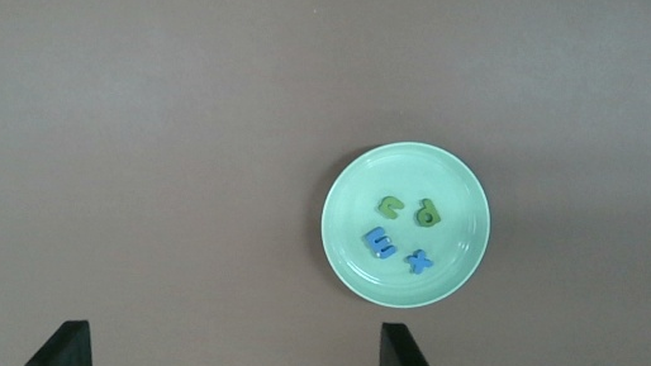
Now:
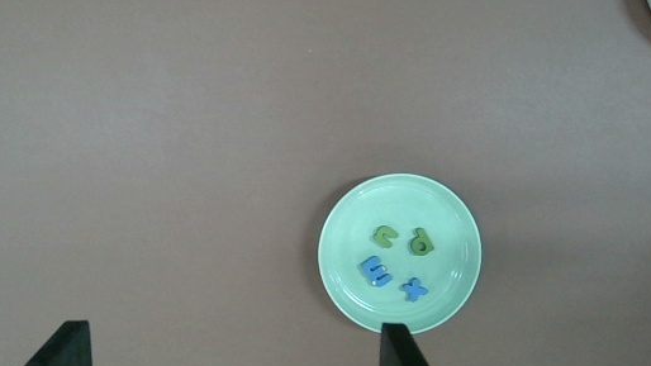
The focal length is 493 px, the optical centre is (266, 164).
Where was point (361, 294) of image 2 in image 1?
[365, 266]
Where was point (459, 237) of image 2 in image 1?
[467, 208]
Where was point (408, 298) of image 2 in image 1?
[413, 270]
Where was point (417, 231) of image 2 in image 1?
[423, 202]
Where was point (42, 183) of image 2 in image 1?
[34, 150]
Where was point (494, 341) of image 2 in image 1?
[499, 314]
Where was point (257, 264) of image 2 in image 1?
[258, 235]
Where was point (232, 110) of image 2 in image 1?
[232, 75]
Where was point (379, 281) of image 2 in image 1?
[383, 253]
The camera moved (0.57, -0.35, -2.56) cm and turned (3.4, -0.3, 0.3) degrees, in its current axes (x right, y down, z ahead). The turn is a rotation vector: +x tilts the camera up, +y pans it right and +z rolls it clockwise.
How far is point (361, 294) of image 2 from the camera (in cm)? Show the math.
In image 1: (365, 266)
Lens distortion: small
Corrected for the turn = (365, 266) rotated by (-3.4, 0.3, -0.3) degrees = (370, 297)
Parallax in x = 370 - 361 = 9 px, too small to triangulate
Estimated depth ≈ 62.1 cm
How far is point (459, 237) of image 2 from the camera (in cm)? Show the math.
In image 1: (467, 208)
Lens distortion: small
Corrected for the turn = (467, 208) rotated by (-3.4, 0.3, -0.3) degrees = (472, 237)
Parallax in x = 472 - 459 = 13 px
Pixels from centre = 472 - 266 = 206 px
Depth = (focal length · move right - pixels from centre · move ahead) / parallax = (493 · 0.57 - 206 · (-2.56)) / 13 = (281.01 - (-527.36)) / 13 = 808.37 / 13 = 62.2 cm
